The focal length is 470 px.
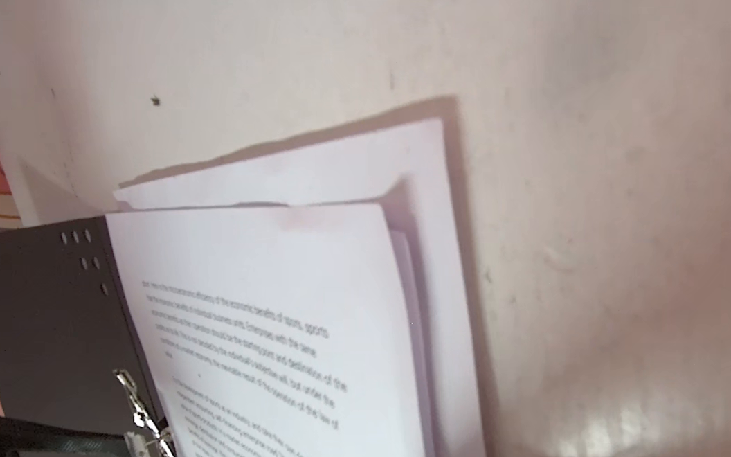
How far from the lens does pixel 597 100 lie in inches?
2.33

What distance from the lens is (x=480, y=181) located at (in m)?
0.08

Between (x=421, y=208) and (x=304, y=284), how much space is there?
0.165 ft

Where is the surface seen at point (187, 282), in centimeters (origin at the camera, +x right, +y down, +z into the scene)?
(-6.9, 2.2, 20.2)

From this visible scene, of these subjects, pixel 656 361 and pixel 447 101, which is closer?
pixel 656 361

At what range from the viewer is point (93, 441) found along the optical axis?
11.79 inches

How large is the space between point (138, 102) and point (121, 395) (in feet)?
0.66

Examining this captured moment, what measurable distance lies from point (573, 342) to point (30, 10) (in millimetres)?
340

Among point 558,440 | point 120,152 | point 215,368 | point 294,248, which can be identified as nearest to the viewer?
point 558,440

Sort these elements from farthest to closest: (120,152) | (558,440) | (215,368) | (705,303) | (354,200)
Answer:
(120,152) → (215,368) → (354,200) → (558,440) → (705,303)

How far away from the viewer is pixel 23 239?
35.7 centimetres

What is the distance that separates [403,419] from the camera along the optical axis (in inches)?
4.29

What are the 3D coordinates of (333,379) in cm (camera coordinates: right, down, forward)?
(-0.8, 4.0, 13.0)

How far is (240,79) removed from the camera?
0.13 m

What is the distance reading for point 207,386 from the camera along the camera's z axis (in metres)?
0.22

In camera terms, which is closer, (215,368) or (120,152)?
(215,368)

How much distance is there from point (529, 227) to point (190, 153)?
12.9cm

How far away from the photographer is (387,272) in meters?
0.10

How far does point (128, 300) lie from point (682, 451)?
0.30 m

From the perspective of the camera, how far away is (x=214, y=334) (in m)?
0.19

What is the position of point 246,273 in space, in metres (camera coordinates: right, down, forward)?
(-0.035, 0.014, 0.155)

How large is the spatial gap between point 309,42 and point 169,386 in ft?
0.76

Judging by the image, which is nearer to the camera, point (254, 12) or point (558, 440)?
point (558, 440)
